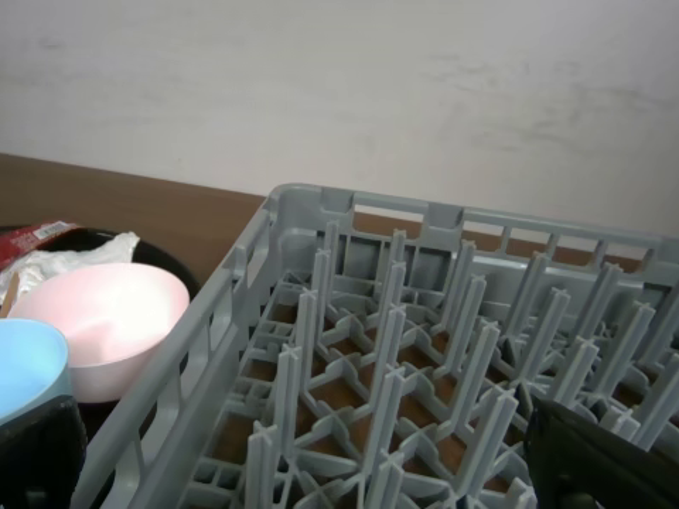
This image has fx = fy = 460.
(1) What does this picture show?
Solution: It shows an empty grey peg rack on a brown surface beside a dark round container holding a pink bowl, a light blue container and some wrappers.
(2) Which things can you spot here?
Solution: Grey rack, pink bowl, light blue container, red packet, crumpled white item, dark round holder, brown surface, pale wall
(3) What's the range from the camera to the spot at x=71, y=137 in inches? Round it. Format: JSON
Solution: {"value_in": 26}
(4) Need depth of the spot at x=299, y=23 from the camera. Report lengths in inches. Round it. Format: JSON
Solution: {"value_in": 21}
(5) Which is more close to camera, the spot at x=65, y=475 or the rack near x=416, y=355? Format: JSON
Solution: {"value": "spot at x=65, y=475"}
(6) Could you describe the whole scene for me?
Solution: A grey plastic dish rack with rows of upright pegs sits on a brown surface in front of a pale, slightly marked wall. To its left, a pink bowl and a light blue container rest in a dark round holder, along with a crumpled white item and a red packet. Dark gripper parts show at the bottom edges.
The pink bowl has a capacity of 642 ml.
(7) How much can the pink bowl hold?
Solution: 642 ml
